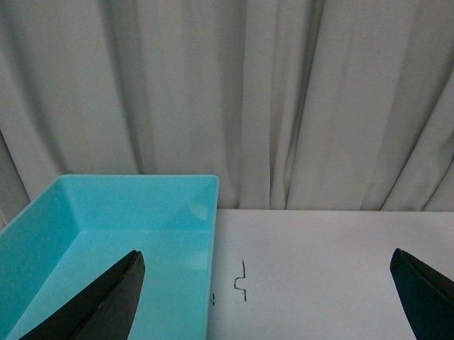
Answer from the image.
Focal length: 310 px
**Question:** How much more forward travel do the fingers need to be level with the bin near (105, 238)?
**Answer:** 30.5 cm in the pointing direction.

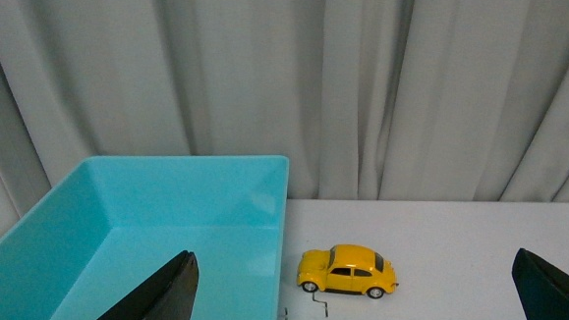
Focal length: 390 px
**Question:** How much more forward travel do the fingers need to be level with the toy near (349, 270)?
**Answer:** 21.4 cm in the pointing direction.

